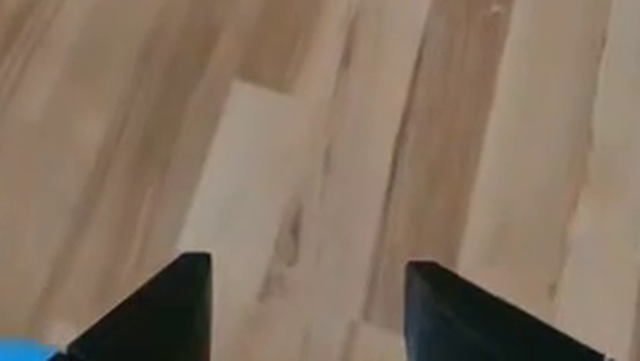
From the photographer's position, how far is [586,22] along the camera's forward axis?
44.3cm

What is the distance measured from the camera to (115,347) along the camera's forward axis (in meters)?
0.075

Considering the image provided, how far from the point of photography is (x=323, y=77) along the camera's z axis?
0.410 meters

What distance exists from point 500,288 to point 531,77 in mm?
117

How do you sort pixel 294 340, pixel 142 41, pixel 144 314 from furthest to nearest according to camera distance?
1. pixel 142 41
2. pixel 294 340
3. pixel 144 314

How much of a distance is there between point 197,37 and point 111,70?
49 millimetres

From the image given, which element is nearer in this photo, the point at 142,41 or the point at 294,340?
the point at 294,340

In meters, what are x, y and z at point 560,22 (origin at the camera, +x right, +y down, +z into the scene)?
(0.130, -0.087, 0.441)

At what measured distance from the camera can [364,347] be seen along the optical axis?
36.7 cm

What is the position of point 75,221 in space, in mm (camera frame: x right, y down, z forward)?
(-119, 20, 366)

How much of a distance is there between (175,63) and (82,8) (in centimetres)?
6.0

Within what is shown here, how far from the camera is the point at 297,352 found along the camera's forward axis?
0.361 m

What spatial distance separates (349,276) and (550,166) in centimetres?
12.1

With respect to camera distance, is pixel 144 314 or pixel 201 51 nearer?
pixel 144 314

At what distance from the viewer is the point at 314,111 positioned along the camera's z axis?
1.321 feet

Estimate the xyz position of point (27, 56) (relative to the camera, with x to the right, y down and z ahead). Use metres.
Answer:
(-0.154, -0.065, 0.391)

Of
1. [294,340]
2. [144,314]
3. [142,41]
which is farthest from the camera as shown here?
[142,41]

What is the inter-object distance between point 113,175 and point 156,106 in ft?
0.140

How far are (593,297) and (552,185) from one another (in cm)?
5.8

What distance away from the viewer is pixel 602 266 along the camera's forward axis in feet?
1.302

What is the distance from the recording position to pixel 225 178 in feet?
1.261

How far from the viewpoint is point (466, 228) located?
394mm
